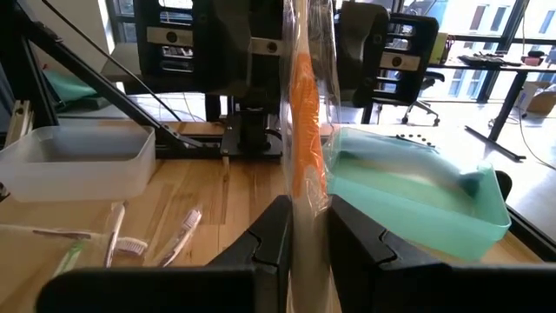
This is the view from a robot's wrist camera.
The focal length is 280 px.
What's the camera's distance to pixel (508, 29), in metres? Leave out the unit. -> 3.43
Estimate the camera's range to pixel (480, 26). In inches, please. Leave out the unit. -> 133
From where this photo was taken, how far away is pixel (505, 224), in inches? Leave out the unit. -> 12
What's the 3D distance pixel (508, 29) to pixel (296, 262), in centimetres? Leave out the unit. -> 462
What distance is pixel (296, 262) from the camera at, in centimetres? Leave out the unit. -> 9
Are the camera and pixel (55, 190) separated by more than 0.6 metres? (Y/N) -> N.
